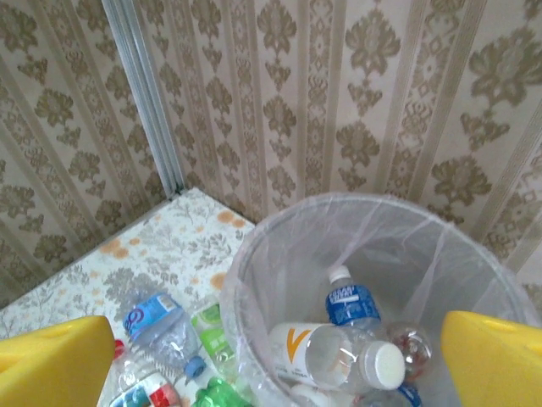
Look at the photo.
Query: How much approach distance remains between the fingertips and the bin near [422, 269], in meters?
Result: 0.257 m.
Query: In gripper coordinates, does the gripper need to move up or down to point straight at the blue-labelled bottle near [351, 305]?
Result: Down.
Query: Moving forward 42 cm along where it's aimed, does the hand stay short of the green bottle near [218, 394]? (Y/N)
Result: N.
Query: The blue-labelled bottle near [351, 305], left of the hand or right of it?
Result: Right.
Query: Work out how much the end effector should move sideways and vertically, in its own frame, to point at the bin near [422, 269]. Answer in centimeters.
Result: 18.1 cm right, then 16.9 cm down.
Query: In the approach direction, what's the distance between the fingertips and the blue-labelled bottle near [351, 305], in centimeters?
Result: 24.5 cm.
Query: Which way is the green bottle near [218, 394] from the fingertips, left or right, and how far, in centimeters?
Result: 7.6 cm left.
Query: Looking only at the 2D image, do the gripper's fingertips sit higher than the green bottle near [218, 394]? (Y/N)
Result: Y.
